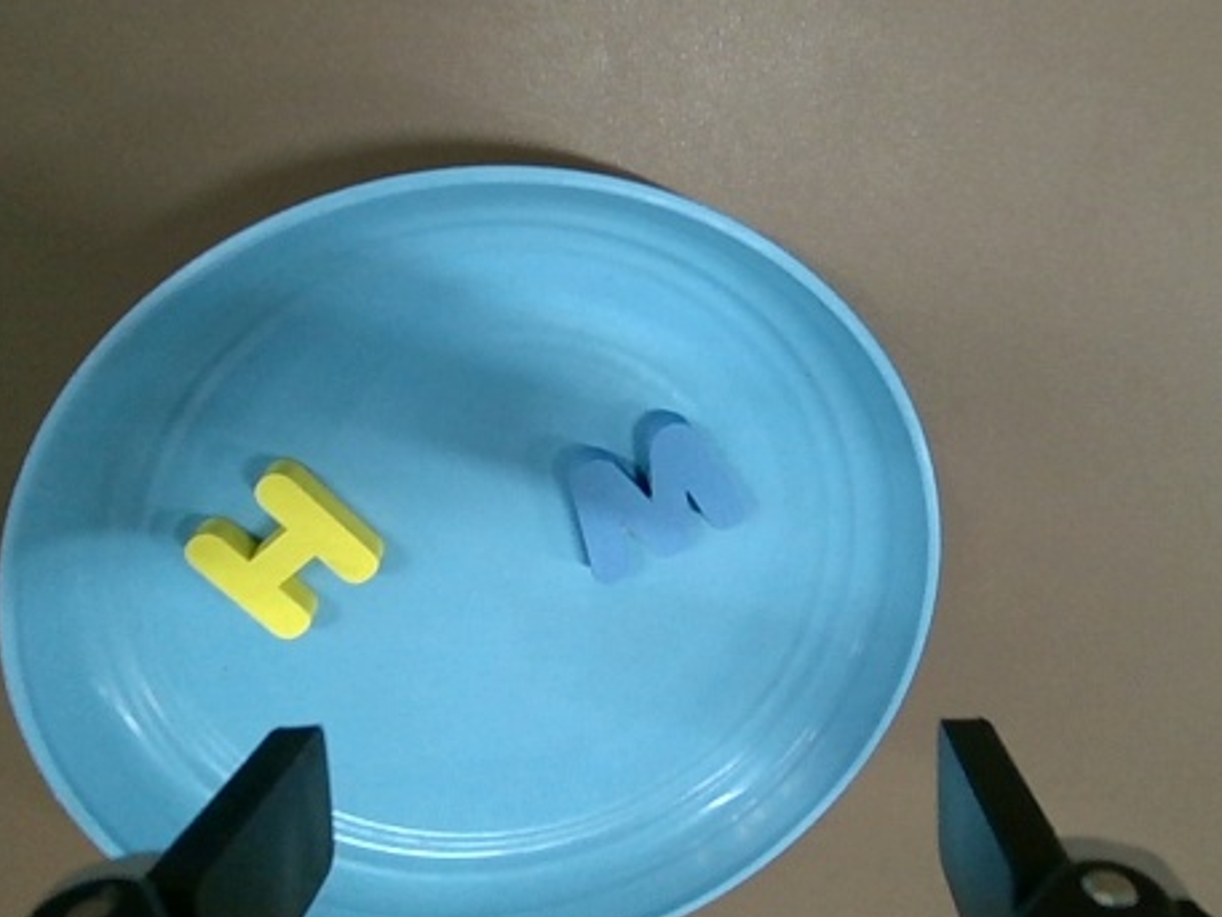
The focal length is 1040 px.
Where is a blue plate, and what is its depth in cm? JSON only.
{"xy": [576, 755], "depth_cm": 25.9}
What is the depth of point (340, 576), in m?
0.222
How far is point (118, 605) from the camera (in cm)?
21.5
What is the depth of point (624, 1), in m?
0.211
